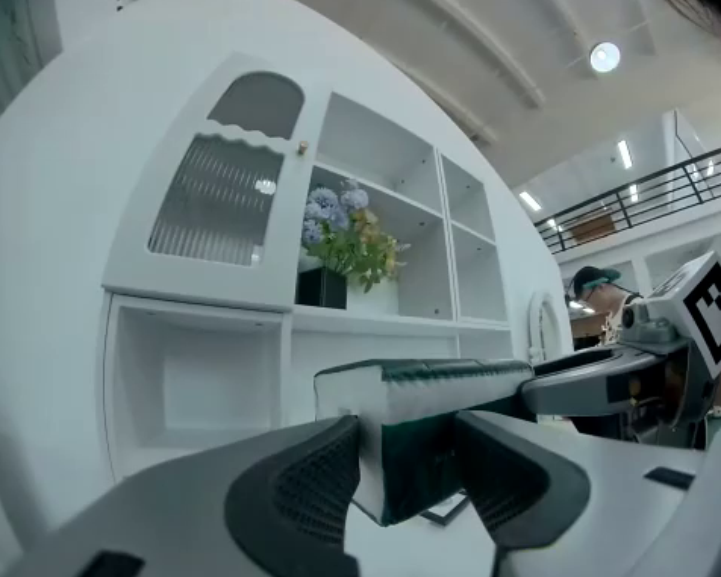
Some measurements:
what is distance of the pack at pixel <421, 409> to the camera
In centimeters, please.
8.8 cm.

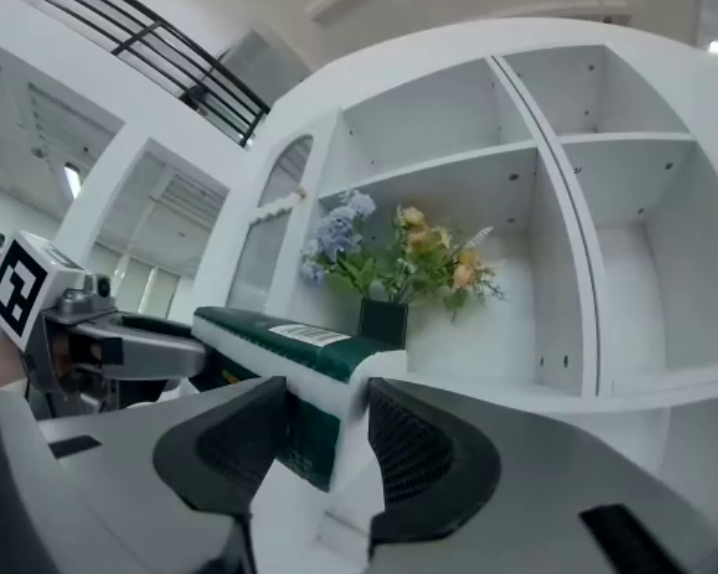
what is distance of point <466, 382> to the camera
In centimeters, please.
40.3 cm.

